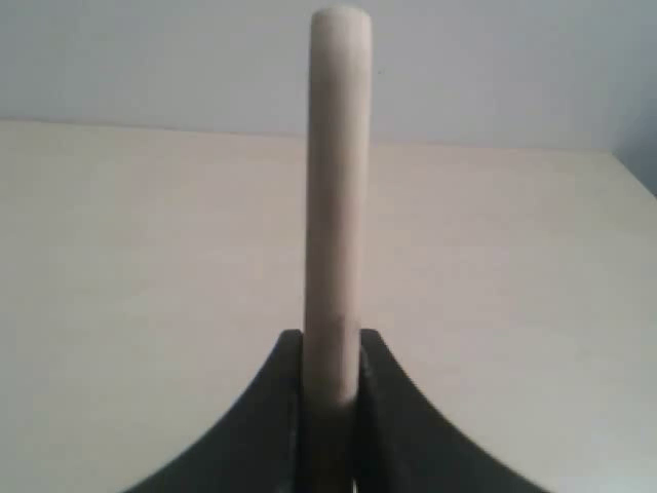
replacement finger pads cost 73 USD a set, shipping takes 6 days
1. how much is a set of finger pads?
73 USD
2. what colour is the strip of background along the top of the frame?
It's a bluish grey.
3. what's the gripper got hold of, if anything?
a long rounded rod, maybe wooden
4. Distance of the spot at pixel column 535, row 235 relative to the light wooden handle located at column 337, row 186? [m]
0.447
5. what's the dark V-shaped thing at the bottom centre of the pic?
the gripper's fingers
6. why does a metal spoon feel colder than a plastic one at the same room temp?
Metal conducts heat away from your hand faster than plastic does.
